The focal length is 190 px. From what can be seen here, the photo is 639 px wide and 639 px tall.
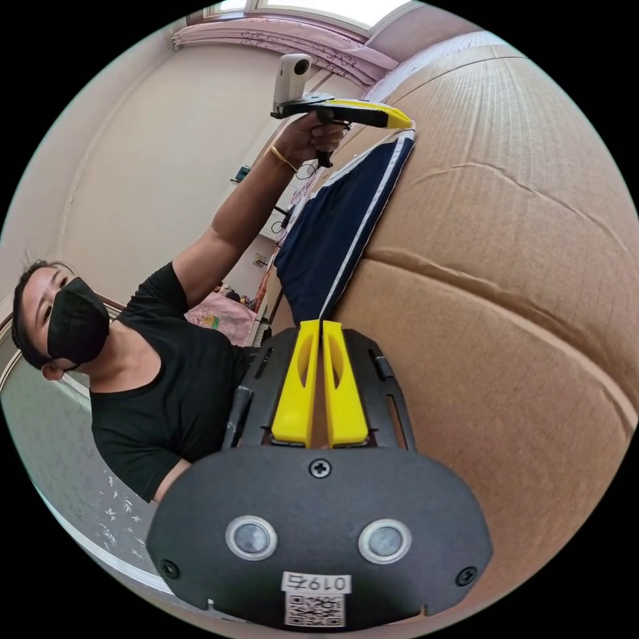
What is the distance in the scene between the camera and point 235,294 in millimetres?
2259

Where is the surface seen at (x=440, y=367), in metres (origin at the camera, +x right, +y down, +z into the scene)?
(0.088, 0.032, 0.119)

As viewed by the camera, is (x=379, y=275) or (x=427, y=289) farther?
(x=379, y=275)

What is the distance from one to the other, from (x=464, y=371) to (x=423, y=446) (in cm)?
6.1

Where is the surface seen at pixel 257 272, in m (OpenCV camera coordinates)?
(-0.884, -0.721, 2.446)

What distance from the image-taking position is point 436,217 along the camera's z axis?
15.4cm

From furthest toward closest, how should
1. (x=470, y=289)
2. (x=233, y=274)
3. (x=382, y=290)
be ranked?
(x=233, y=274) → (x=382, y=290) → (x=470, y=289)

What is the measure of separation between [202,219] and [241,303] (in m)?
1.285

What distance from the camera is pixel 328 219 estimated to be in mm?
404

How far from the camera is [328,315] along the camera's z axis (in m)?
0.281

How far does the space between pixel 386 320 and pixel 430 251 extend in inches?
3.28

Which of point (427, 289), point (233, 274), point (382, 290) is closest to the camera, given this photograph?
point (427, 289)

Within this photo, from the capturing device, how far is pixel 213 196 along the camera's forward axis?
1.822 meters

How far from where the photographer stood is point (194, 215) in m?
1.872

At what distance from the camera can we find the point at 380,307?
0.661ft

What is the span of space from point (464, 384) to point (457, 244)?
0.378 ft

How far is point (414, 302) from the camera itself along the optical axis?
0.160 metres

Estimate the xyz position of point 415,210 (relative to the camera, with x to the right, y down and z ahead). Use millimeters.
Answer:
(114, -138, 184)

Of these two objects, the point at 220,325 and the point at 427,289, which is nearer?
the point at 427,289

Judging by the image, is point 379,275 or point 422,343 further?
point 379,275

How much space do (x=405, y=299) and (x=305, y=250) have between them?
0.375 meters

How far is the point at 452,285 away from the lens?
0.128 meters

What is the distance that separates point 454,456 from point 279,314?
66.2 centimetres
